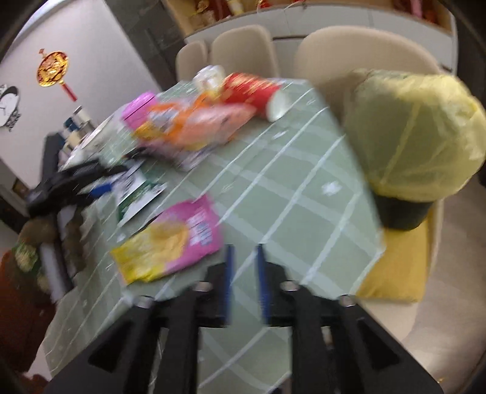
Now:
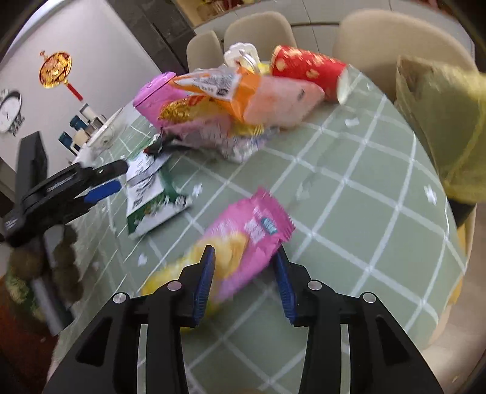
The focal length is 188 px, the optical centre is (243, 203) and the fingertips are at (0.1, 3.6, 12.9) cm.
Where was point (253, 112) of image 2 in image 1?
[187, 138]
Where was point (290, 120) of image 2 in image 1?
[219, 139]
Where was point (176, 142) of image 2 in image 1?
[146, 152]
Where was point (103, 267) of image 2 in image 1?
[93, 244]
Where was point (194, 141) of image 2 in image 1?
[157, 153]
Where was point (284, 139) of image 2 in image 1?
[227, 149]
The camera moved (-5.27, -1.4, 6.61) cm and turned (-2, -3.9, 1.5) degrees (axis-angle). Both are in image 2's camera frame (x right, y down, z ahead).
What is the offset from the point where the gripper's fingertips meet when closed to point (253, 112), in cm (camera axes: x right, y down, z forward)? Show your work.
Same point in image 1: (187, 138)
Lens distortion: too large to triangulate
Depth ≈ 13.9 cm
Right of the camera ≈ 0.8 cm
Down from the camera ≈ -7.4 cm
Offset = (right, down, depth) - fingertips = (0.8, -7.4, 13.9) - (0.1, 3.6, 12.9) = (0.7, -11.0, 1.0) cm
Between the fingers? no
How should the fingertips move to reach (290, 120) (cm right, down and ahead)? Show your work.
Same point in image 1: (219, 139)
Lens distortion: too large to triangulate
Depth ≈ 16.4 cm
Right of the camera ≈ 4.5 cm
Down from the camera ≈ -8.0 cm
Offset = (right, down, depth) - fingertips = (4.5, -8.0, 16.4) - (0.1, 3.6, 12.9) = (4.4, -11.6, 3.5) cm
Between the fingers? no
